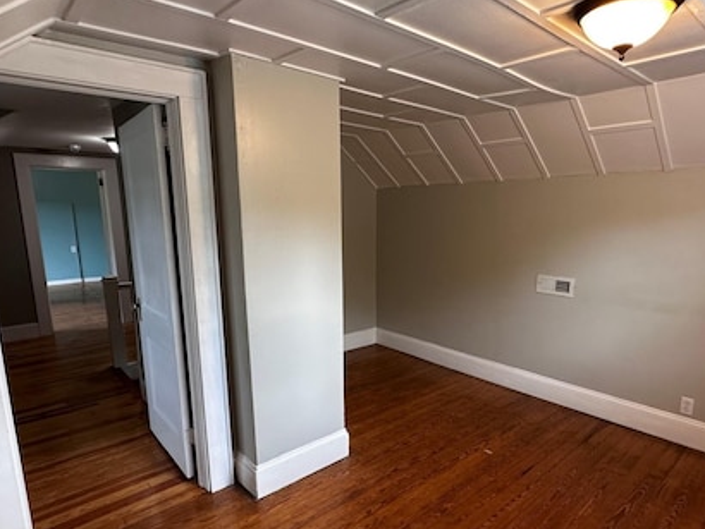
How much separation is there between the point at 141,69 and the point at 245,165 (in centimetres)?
56

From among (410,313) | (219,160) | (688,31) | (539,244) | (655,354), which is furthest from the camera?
(410,313)

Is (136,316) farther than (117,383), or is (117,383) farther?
(117,383)

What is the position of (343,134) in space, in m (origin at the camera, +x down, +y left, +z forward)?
(-1.12, 0.07, 4.03)

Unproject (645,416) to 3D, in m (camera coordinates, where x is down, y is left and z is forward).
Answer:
(1.05, -2.02, 2.91)

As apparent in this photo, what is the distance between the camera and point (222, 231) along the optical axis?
2.29 m

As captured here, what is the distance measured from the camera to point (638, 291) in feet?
9.65

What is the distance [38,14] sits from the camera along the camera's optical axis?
4.94 feet

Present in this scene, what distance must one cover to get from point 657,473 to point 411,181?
3.02 metres

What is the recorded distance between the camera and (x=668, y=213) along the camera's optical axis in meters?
2.80

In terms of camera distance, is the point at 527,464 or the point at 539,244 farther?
the point at 539,244

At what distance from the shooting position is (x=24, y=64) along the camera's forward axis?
5.83 feet

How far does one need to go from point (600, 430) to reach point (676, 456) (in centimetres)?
46

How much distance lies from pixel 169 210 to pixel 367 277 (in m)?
2.82

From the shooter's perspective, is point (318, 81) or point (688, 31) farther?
point (318, 81)

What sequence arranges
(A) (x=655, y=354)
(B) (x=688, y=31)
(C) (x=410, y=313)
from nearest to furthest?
1. (B) (x=688, y=31)
2. (A) (x=655, y=354)
3. (C) (x=410, y=313)

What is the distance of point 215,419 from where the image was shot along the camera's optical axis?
7.79 feet

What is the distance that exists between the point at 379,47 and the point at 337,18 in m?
0.31

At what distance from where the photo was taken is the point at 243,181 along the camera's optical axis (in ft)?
7.05

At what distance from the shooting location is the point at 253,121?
2.15 metres

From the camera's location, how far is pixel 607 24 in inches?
55.5

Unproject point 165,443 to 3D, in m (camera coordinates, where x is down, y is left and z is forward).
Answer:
(1.15, 1.17, 2.80)

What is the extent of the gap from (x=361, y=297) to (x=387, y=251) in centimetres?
58
